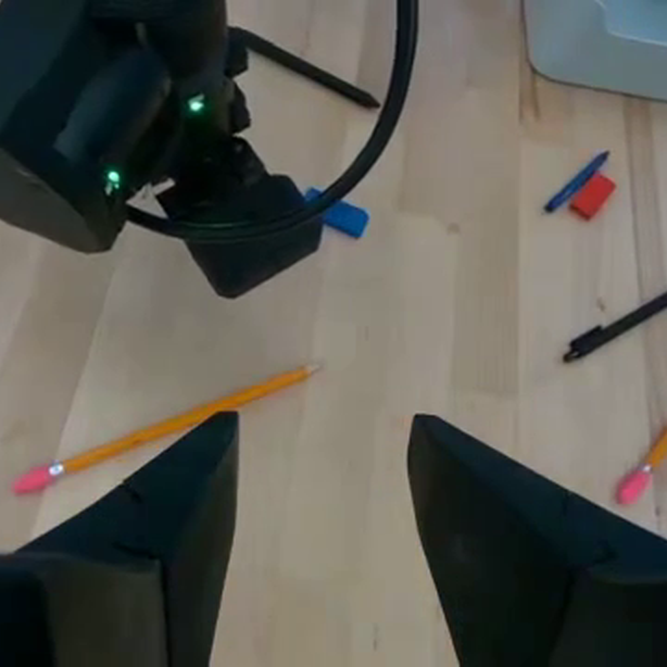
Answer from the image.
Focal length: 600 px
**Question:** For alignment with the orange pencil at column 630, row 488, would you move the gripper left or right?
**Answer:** right

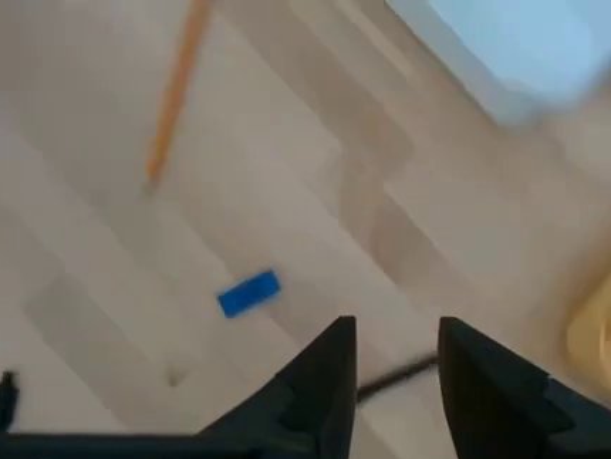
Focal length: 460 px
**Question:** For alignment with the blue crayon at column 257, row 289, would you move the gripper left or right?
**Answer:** left

